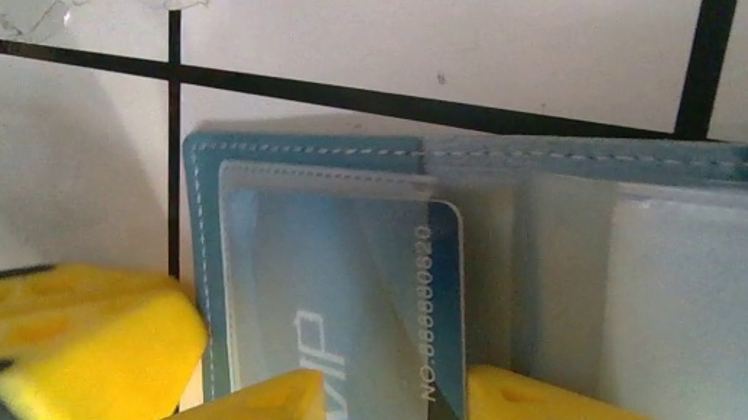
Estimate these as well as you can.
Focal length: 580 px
1. Current distance from fingertips to the blue credit card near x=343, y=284 in centimeters? Spell it out.
Two centimetres
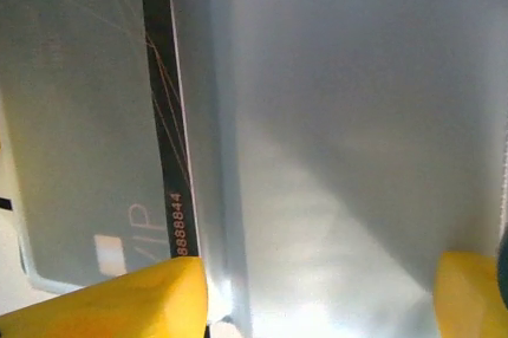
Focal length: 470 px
2. Current distance from fingertips to the grey credit card in centimeters? Spell it out.
Six centimetres
